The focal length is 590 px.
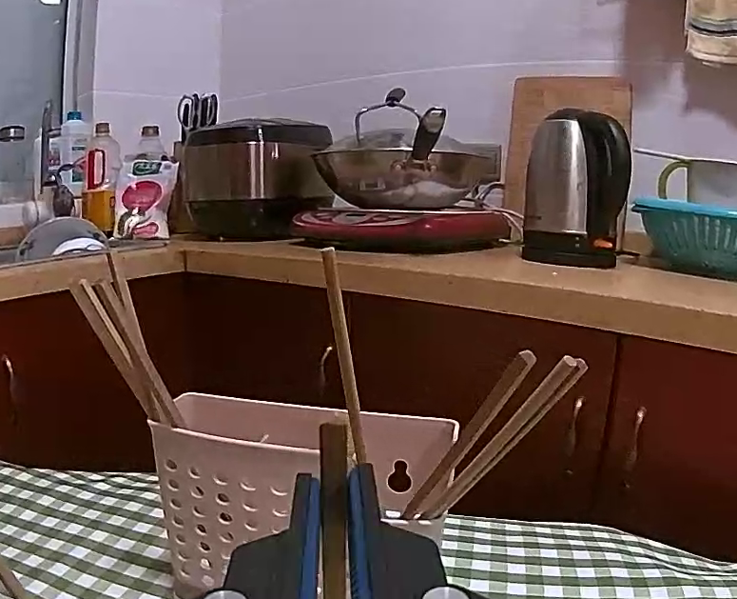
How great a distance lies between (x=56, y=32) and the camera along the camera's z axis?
1.399 metres

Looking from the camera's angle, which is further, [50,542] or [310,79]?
[310,79]

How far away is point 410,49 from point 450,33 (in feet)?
0.364

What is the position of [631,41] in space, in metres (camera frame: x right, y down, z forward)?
(0.536, -0.528, 1.015)

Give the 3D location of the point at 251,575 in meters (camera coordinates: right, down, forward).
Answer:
(-0.018, 0.043, 0.084)

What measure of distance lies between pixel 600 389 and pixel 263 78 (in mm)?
1346

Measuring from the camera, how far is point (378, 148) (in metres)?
0.925

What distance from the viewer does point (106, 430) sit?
0.876 m

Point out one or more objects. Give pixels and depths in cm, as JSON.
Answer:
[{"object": "pale perforated utensil holder", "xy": [223, 503], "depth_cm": 32.8}]

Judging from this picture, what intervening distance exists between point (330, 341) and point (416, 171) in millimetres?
313

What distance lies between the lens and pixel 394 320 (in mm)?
754

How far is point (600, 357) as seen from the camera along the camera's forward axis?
0.603 metres

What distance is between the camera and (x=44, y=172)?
120.7cm

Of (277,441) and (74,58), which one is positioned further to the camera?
(74,58)

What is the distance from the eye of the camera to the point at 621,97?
1032 millimetres

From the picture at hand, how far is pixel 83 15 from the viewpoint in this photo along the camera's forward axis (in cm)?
135.2

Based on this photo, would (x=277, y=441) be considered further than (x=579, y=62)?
No

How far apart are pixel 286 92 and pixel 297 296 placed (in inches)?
35.69
